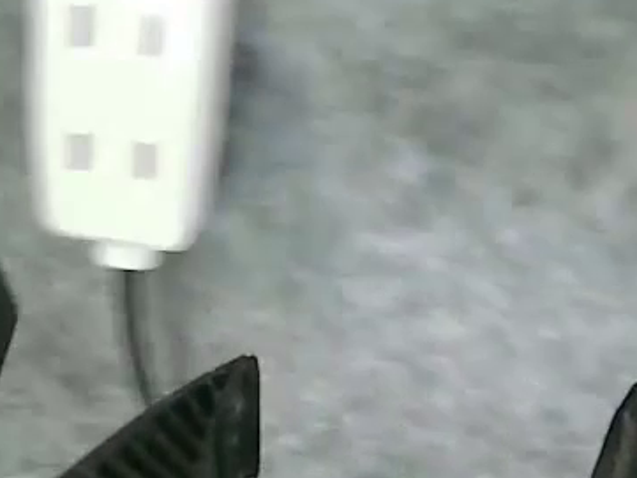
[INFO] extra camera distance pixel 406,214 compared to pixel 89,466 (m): 0.074
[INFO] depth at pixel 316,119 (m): 0.166
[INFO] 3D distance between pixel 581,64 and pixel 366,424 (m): 0.098
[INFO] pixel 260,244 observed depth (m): 0.179
